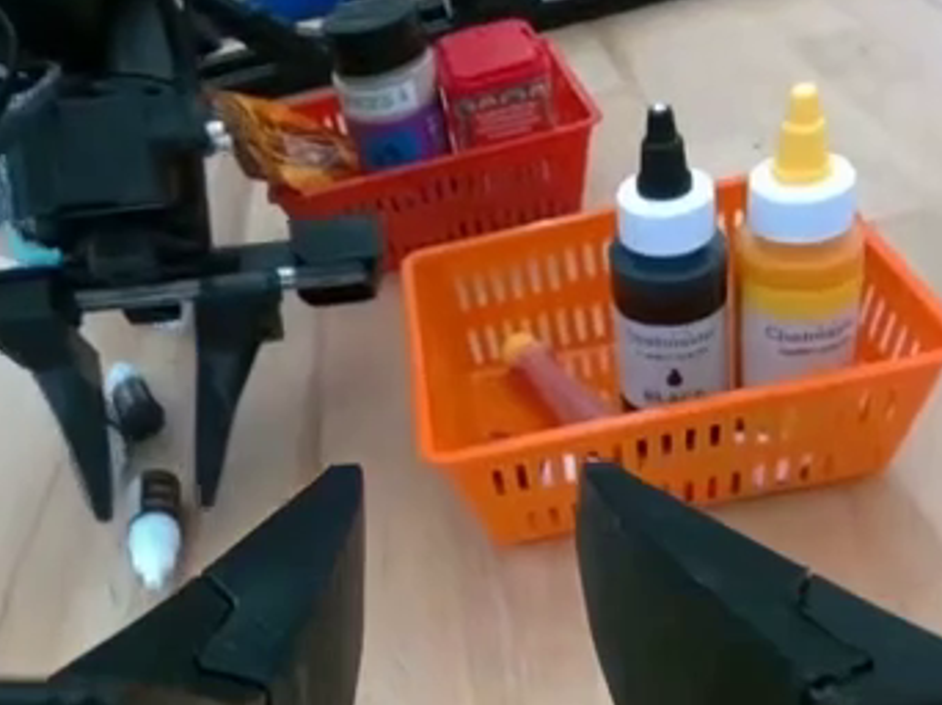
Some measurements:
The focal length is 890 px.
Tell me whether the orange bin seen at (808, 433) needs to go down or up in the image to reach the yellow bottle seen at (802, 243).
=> up
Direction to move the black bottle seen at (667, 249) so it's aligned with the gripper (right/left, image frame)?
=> left
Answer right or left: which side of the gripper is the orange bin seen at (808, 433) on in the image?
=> right
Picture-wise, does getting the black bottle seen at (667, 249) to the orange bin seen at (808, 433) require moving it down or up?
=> down
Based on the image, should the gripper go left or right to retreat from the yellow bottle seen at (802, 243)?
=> left
